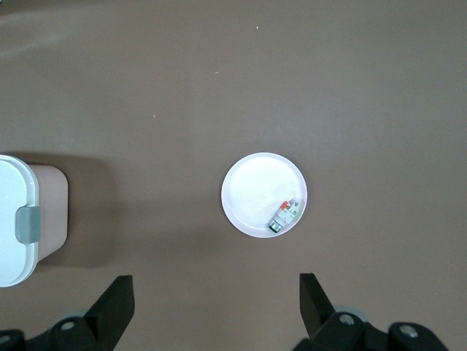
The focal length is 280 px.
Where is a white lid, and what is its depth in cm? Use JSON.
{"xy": [18, 180], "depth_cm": 48.5}
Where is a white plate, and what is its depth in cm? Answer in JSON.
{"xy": [263, 180], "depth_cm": 61.6}
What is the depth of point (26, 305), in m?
0.662
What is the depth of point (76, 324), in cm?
10.5
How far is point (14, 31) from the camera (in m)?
0.624
